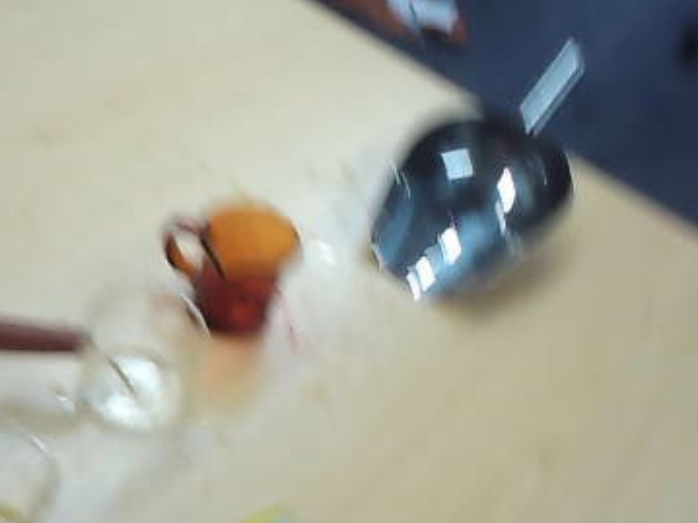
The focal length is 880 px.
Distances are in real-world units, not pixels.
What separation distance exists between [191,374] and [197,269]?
0.061 meters

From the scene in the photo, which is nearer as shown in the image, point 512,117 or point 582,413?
point 582,413

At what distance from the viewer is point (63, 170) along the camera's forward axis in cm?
58.5

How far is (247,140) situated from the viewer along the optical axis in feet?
2.181

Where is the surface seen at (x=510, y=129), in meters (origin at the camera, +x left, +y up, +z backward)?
(-0.120, 0.099, -0.675)

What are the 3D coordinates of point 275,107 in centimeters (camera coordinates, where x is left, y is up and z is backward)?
(5.9, 12.2, -70.6)

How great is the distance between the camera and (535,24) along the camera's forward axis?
263.3 centimetres

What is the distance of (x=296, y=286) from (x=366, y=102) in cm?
24.4

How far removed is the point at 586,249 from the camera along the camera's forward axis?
680mm

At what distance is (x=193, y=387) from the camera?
1.584 ft

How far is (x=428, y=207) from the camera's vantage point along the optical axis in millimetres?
630

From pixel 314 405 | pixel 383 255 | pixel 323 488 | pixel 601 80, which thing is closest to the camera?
pixel 323 488

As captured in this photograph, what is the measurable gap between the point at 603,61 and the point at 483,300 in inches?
83.95

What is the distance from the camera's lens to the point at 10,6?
707 mm

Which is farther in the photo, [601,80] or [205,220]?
[601,80]

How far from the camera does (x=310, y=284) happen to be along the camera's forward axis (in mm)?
568

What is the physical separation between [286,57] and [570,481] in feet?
1.429

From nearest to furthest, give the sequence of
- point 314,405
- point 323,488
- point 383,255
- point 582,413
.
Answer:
point 323,488 → point 314,405 → point 582,413 → point 383,255

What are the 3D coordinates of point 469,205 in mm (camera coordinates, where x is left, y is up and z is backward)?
(-86, 40, -640)

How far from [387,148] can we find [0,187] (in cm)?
29.6

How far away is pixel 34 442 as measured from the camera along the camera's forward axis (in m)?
0.431

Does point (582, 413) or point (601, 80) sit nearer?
point (582, 413)

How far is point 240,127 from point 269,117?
30 millimetres
